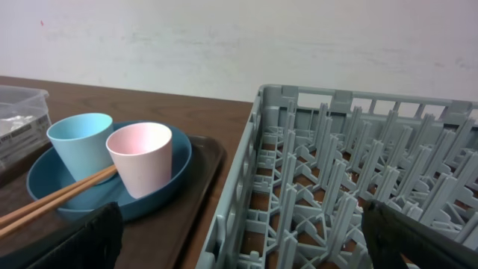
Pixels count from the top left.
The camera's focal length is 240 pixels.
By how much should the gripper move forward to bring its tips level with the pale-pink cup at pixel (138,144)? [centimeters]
21.5 centimeters
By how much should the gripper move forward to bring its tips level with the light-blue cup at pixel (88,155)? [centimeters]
18.8 centimeters
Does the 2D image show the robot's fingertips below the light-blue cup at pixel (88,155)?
Yes
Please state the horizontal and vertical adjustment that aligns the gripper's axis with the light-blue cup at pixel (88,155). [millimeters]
Left by 186 millimeters, then down by 79 millimeters
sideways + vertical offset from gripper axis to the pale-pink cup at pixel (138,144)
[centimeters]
Left by 13.3 centimeters, then down by 7.7 centimeters
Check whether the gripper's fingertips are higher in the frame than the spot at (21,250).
Yes
